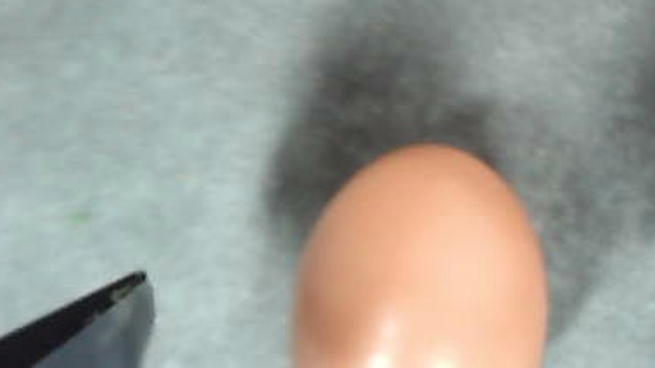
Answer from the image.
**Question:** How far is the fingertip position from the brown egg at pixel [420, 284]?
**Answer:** 18 millimeters

